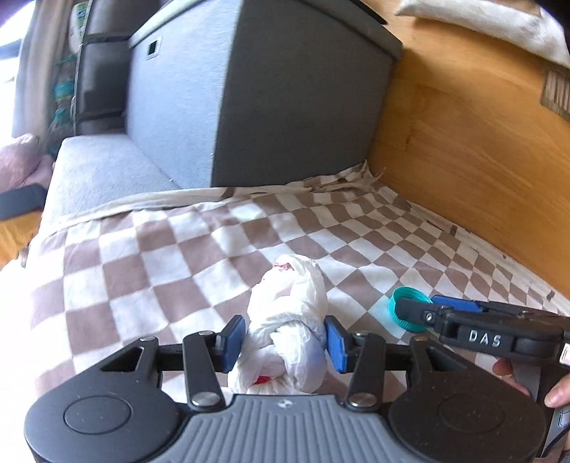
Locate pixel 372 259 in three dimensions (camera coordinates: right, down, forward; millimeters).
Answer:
(101, -1, 295)

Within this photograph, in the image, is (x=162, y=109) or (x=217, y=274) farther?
(x=162, y=109)

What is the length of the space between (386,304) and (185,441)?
0.222 metres

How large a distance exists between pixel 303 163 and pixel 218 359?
1.162 feet

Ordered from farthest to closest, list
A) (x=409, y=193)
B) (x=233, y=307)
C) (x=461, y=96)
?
(x=409, y=193), (x=461, y=96), (x=233, y=307)

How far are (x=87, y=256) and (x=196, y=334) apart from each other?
0.517 feet

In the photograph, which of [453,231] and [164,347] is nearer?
[164,347]

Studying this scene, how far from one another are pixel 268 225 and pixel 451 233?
34.7 cm

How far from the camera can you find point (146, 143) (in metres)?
0.501

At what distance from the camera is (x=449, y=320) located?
141 millimetres

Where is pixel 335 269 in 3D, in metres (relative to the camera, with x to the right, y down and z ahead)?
(0.051, 0.009, 0.261)

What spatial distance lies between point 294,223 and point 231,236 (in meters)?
0.087

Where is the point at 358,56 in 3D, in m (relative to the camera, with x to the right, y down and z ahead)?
(0.121, -0.333, 0.327)

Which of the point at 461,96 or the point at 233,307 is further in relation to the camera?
the point at 461,96

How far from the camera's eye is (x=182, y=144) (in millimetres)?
355

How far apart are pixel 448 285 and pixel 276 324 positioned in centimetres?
25.5

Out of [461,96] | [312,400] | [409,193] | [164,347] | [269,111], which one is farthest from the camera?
[409,193]

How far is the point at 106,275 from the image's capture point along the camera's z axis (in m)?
0.175

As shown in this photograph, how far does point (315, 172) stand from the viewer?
421 millimetres

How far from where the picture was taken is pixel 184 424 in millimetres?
51

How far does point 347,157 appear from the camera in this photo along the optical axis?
1.501 ft

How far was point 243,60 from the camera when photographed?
9.28 inches

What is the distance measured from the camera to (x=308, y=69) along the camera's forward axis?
29.3 cm
